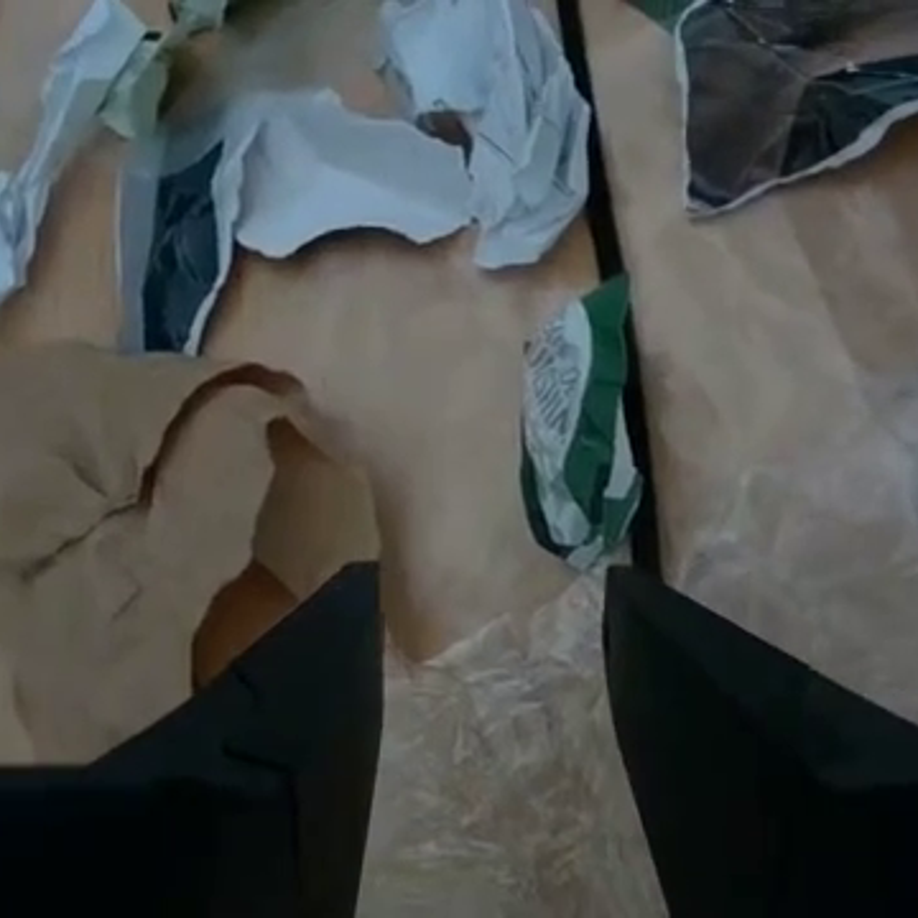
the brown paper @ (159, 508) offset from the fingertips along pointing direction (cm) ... 5.9
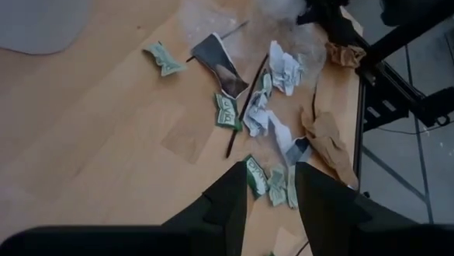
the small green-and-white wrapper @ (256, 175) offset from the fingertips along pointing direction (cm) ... 17.1
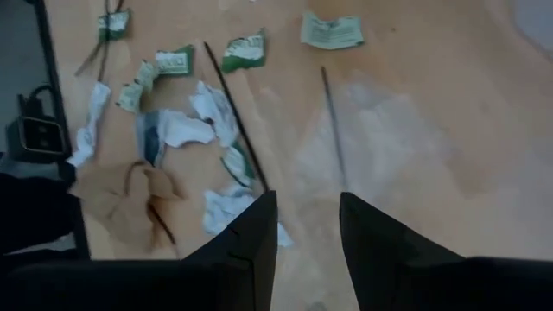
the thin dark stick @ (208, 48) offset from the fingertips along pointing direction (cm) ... 23.8
